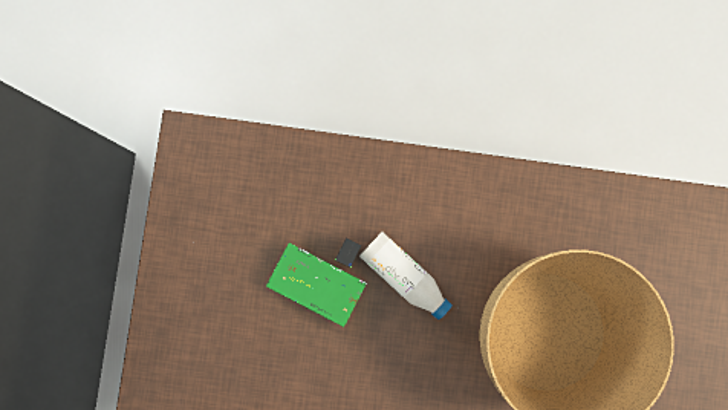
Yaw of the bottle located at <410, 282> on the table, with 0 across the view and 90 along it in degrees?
43°.
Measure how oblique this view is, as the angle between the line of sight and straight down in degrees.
5°.
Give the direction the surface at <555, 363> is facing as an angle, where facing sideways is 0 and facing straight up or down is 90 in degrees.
90°.
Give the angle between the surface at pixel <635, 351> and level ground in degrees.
80°.
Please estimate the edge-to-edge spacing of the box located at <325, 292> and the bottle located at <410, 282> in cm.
2.1 centimetres.
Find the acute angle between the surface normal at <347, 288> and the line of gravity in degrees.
0°.
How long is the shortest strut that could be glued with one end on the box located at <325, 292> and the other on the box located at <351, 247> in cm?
0.8 centimetres.
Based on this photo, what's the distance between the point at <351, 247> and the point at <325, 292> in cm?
7.9 centimetres.
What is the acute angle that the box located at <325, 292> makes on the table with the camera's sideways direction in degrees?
27°.
